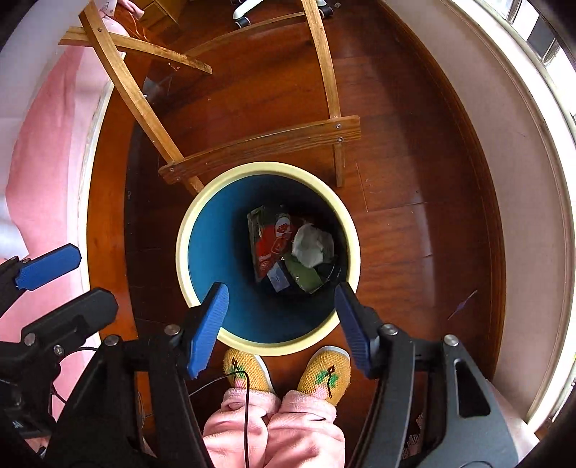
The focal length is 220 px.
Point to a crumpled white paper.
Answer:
[311, 243]

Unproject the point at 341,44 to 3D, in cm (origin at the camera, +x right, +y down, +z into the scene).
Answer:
(19.7, -61.3, 53.6)

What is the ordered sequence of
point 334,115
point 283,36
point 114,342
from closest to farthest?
point 114,342
point 334,115
point 283,36

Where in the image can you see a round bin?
(201,202)

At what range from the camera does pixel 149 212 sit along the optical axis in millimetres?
632

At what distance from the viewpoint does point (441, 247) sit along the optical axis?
0.425m

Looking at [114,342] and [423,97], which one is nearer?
[114,342]

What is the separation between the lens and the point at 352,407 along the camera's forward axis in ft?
1.391

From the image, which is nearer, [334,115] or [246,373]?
[334,115]

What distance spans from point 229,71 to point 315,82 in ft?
1.065

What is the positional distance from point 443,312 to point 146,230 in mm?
888

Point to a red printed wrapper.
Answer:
(273, 241)

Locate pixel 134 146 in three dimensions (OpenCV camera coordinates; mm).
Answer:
(-576, -314, 682)

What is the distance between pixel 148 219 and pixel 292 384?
0.659 metres

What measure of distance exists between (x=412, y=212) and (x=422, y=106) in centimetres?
31.8

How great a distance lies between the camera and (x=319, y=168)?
51.2 cm

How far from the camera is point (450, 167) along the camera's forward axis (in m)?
0.432

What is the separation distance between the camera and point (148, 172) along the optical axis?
2.140ft

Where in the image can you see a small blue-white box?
[278,277]

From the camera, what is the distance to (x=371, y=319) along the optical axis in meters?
0.080

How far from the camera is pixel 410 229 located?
1.478ft
